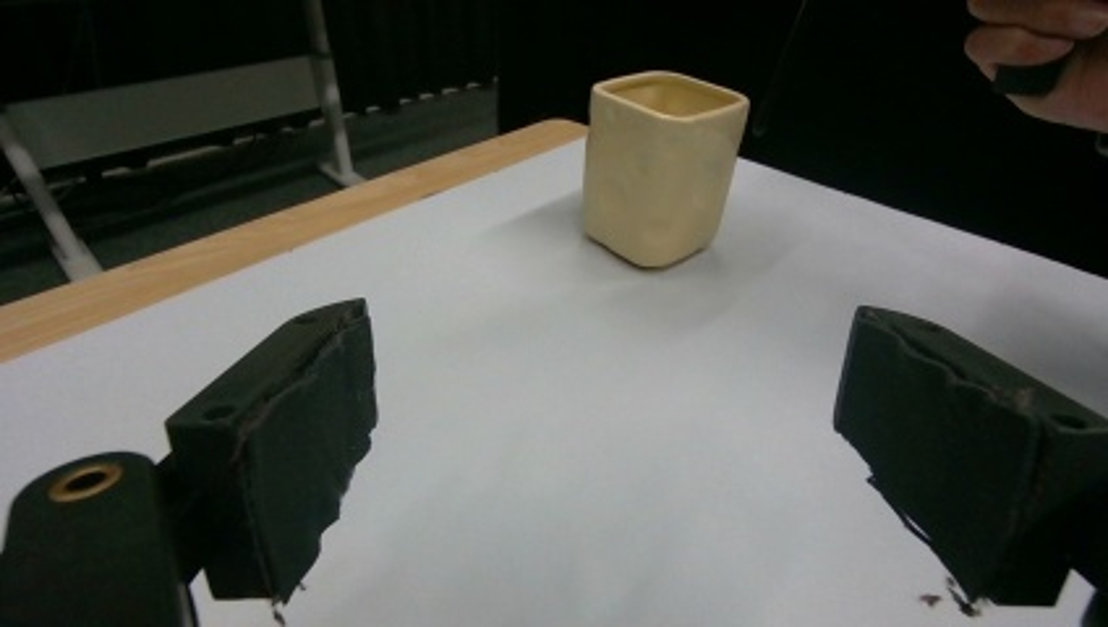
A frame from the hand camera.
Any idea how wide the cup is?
It measures about 9.7 centimetres.

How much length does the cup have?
I'd say 13.9 centimetres.

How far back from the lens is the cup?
The camera is 33.3 centimetres from the cup.

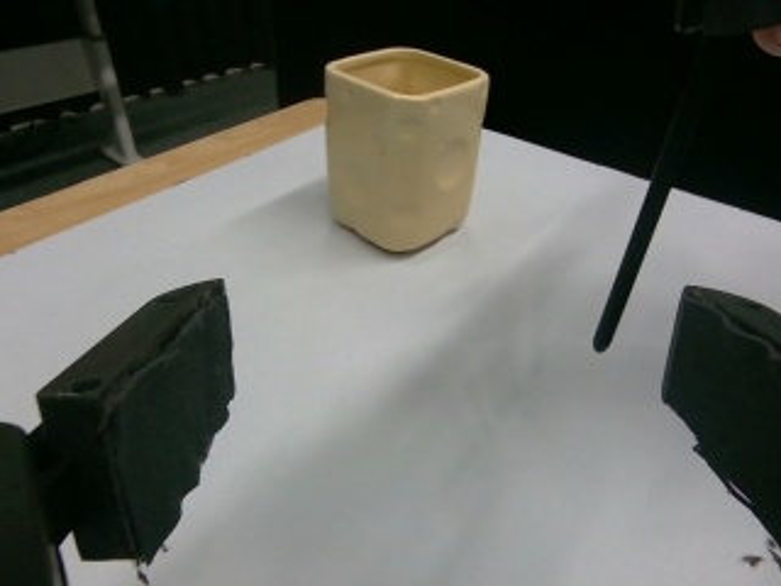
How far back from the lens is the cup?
The camera is 32.2 centimetres from the cup.

